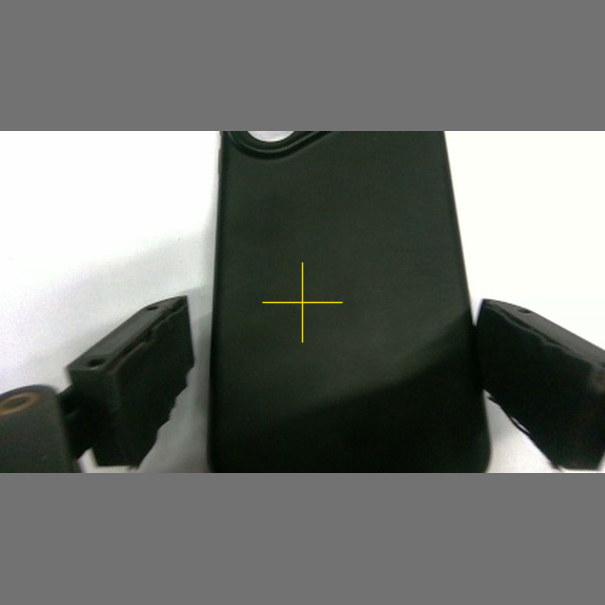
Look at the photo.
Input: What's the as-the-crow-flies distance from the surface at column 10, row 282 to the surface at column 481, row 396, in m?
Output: 0.149 metres
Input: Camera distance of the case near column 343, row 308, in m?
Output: 0.089 metres
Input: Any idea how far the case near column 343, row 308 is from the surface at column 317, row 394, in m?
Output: 0.025 metres
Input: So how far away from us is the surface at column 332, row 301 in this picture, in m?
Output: 0.093 metres
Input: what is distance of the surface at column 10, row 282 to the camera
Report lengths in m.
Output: 0.102 metres
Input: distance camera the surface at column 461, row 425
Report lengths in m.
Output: 0.080 metres
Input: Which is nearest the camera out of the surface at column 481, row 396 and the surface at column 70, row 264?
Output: The surface at column 481, row 396
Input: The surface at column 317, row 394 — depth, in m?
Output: 0.082 metres
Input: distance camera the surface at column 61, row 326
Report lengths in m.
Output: 0.099 metres
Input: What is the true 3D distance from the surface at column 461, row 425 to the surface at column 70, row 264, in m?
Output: 0.130 metres
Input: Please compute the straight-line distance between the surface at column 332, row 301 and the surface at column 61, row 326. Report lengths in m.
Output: 0.087 metres
